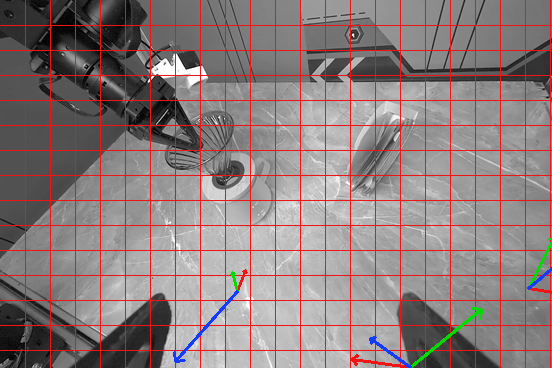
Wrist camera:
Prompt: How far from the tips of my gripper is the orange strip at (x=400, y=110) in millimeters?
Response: It's 383 millimetres.

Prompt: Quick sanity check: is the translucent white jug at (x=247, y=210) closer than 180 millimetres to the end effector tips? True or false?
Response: False

